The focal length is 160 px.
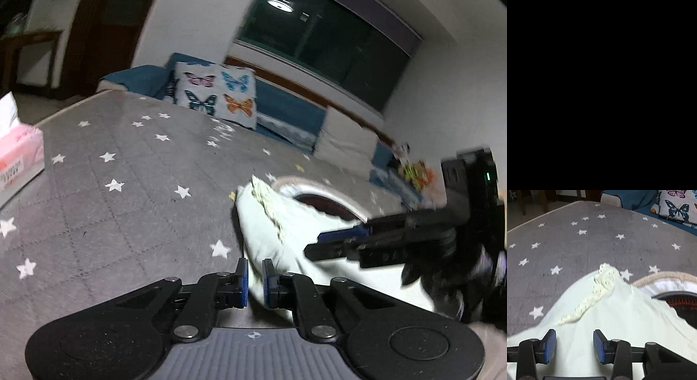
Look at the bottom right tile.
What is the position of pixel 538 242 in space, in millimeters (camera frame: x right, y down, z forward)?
(-161, -112, 383)

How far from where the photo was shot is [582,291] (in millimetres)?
230

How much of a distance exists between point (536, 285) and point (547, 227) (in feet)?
0.822

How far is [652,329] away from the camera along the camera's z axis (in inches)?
8.24

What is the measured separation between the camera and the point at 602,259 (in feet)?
1.054

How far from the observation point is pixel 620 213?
504 mm

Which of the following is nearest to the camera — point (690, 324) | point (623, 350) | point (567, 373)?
point (623, 350)

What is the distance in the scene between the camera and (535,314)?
0.229 m

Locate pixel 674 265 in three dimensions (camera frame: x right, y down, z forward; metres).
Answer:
(0.151, -0.040, 0.309)

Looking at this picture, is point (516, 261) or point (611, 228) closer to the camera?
point (516, 261)

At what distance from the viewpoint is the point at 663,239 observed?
38.3cm

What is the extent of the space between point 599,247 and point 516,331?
243 millimetres

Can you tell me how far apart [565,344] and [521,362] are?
0.380 feet

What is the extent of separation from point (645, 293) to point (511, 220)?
2.894 metres

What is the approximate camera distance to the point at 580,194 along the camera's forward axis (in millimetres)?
2499

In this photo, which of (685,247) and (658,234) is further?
(658,234)

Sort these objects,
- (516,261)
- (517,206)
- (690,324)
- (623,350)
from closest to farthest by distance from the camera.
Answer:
(623,350), (690,324), (516,261), (517,206)

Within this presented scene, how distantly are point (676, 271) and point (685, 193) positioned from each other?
1344mm

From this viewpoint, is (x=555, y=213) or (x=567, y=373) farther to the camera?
(x=555, y=213)

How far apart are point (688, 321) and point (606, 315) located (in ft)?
0.435

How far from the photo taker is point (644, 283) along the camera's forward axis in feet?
0.895

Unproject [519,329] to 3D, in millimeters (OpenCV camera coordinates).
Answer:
(-121, 66, 210)

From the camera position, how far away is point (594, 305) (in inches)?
8.71
